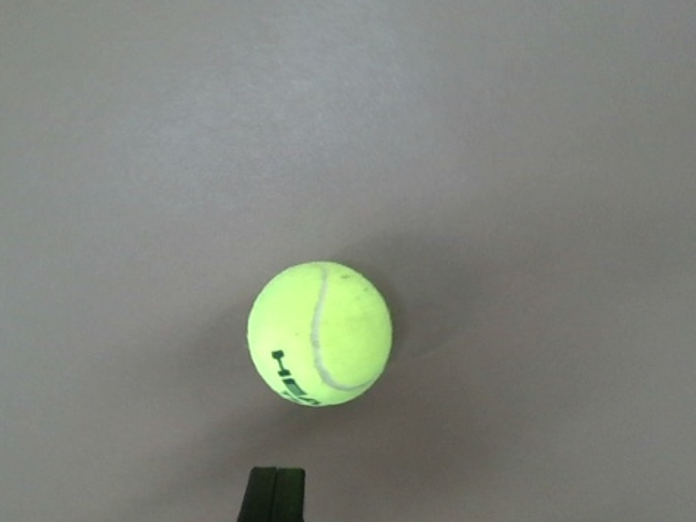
> is pixel (692, 469) further away than 0.5m from cam
no
> Along the viewing direction, how far away is pixel (517, 122)?
0.286m
> What's the distance to pixel (33, 141) from the camera position?
0.275m
> Can you estimate how far pixel (617, 35) is from pixel (692, 469)?
0.228m
